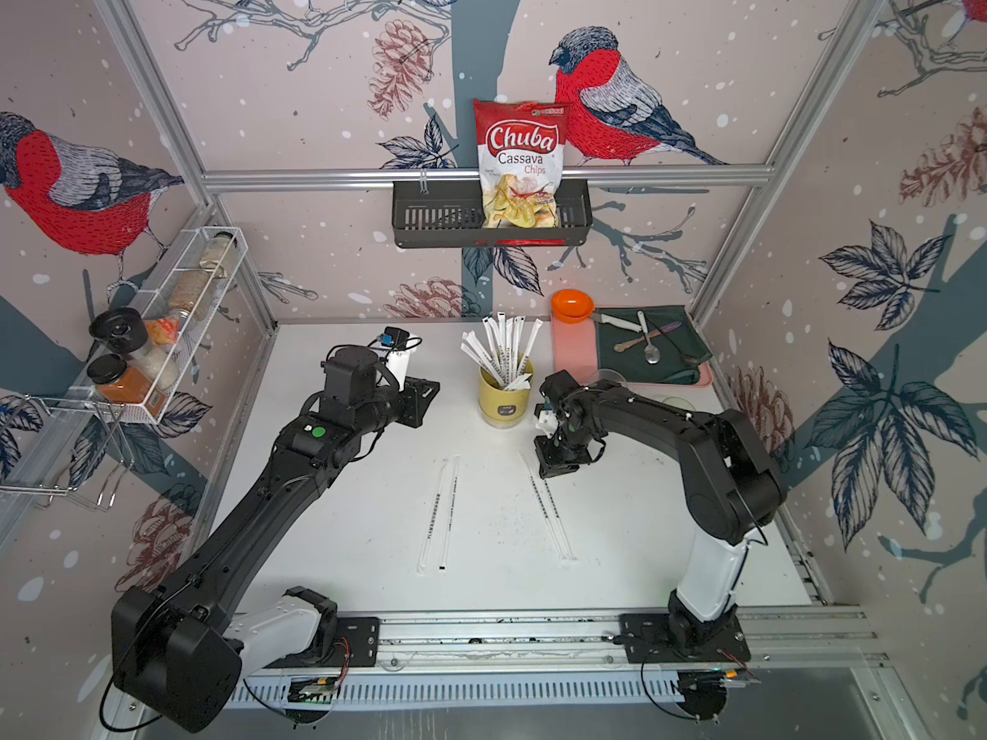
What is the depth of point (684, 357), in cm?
112.6
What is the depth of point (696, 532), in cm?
56.9
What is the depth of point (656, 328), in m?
1.199
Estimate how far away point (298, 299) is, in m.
1.230
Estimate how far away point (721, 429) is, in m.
0.551
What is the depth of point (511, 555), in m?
0.838
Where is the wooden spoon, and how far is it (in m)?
(619, 348), 1.150 m
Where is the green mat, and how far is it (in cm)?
(669, 348), 115.4 cm
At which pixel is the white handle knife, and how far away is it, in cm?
(604, 317), 121.2 cm
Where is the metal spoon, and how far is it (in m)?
(652, 354), 1.146 m
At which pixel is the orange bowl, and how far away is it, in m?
(568, 306), 1.194 m
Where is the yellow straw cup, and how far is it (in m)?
(501, 408), 0.938 m
